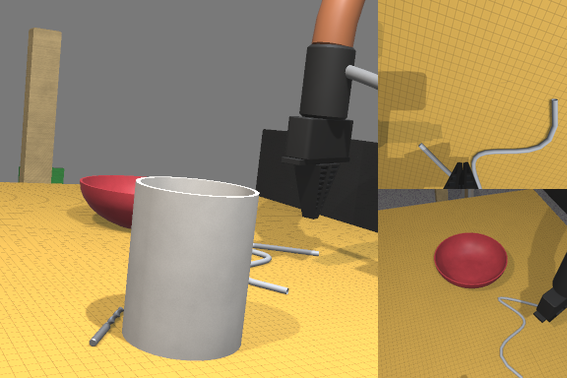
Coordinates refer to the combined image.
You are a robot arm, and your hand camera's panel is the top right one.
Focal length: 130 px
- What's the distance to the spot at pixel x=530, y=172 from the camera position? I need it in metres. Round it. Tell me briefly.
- Relative to the camera, the spot at pixel x=530, y=172 sits at a depth of 0.20 metres.
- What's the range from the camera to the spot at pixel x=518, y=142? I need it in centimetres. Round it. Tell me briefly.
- From the lens, the spot at pixel x=518, y=142 is about 18 centimetres away.
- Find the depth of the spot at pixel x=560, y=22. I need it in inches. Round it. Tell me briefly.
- Looking through the camera, the spot at pixel x=560, y=22 is about 5 inches away.
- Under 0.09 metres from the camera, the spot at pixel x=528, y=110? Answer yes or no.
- No.
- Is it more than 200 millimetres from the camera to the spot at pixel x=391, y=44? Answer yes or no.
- No.
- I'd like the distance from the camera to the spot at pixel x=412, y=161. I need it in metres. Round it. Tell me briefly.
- Along the camera's viewing axis, the spot at pixel x=412, y=161 is 0.20 metres out.
